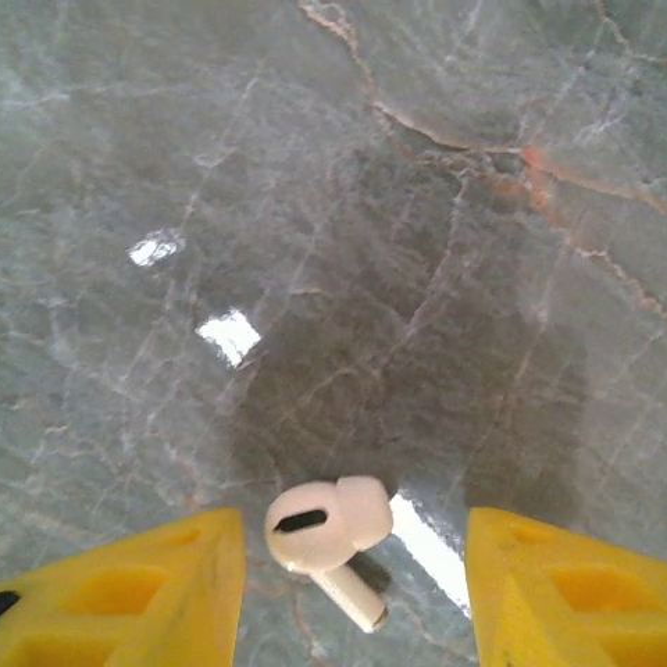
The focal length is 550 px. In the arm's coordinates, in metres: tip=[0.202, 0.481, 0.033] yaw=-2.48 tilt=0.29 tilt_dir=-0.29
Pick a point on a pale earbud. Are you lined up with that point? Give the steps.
Pale earbud: at (321, 521)
Where the gripper would land: (359, 519)
Error right in the image ≈ -0.006 m
Error up in the image ≈ 0.000 m
Image right, in the arm's axes = (cos(yaw), sin(yaw)) = (cos(-2.48), sin(-2.48)) = (-0.789, -0.614)
Image up, in the arm's axes = (-sin(yaw), cos(yaw)) = (0.614, -0.789)
Move = error right × image right + error up × image up = -0.006 × (-0.789, -0.614) + 0.000 × (0.614, -0.789) = (0.005, 0.004) m
Goal = tip + move = (0.202, 0.481) + (0.005, 0.004) = (0.207, 0.485) m
Distance to move = √(0.005² + 0.004²) = 0.006 m
Lined up (within 0.02 m)? 0.006 < 0.02, so yes
